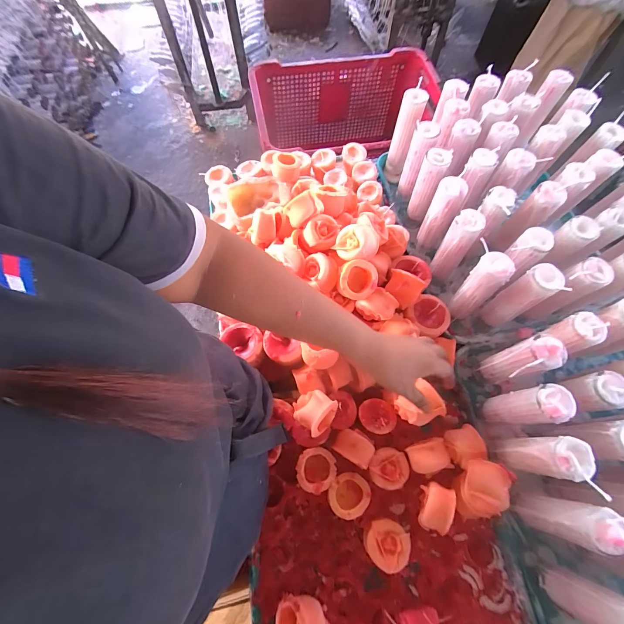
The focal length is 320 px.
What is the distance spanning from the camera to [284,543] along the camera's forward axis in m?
0.443

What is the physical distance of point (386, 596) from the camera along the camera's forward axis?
409 millimetres

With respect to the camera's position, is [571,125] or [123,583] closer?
[123,583]

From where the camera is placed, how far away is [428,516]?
412mm

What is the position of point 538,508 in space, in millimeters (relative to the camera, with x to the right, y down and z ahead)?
(272, 236, 385)

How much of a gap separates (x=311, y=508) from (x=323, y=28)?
2.799 m

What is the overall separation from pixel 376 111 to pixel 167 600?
123.2 centimetres

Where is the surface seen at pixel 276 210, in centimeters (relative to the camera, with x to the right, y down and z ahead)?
(-5.7, -16.4, 51.6)

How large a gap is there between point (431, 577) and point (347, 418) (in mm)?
225

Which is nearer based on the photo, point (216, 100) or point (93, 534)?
point (93, 534)

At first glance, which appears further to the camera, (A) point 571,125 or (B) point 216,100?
(B) point 216,100

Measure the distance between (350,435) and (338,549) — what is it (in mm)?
152

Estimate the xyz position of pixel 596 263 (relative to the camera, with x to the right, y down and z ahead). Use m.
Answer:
(0.370, -0.063, 0.417)

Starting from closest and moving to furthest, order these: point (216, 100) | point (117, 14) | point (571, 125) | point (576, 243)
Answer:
1. point (576, 243)
2. point (571, 125)
3. point (216, 100)
4. point (117, 14)

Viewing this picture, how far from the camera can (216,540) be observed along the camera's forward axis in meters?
0.318

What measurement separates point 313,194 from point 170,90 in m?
1.789

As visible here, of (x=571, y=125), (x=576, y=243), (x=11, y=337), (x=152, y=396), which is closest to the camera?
(x=11, y=337)

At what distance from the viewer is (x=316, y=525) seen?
44.8 cm

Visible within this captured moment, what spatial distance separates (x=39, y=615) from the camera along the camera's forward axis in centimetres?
12.7

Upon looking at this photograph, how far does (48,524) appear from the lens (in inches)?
5.39

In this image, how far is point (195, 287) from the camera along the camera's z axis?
307mm

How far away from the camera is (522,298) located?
437mm

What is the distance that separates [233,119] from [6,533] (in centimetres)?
212.8
